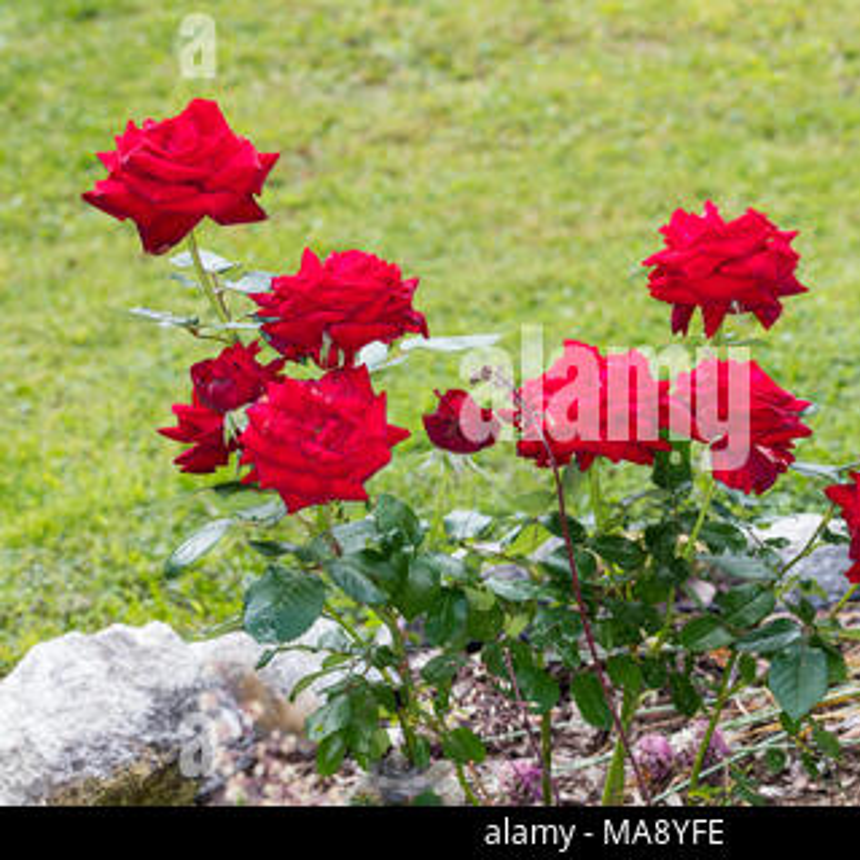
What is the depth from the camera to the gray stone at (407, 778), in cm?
417.2
